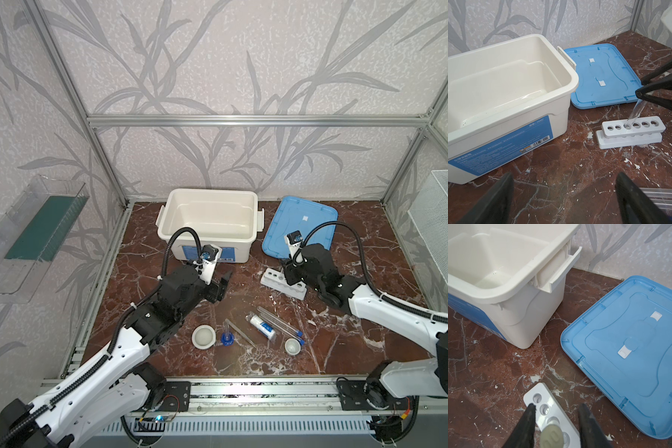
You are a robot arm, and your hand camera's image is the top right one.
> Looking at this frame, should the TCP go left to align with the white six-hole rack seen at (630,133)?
no
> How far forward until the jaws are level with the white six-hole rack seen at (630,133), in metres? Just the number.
0.181
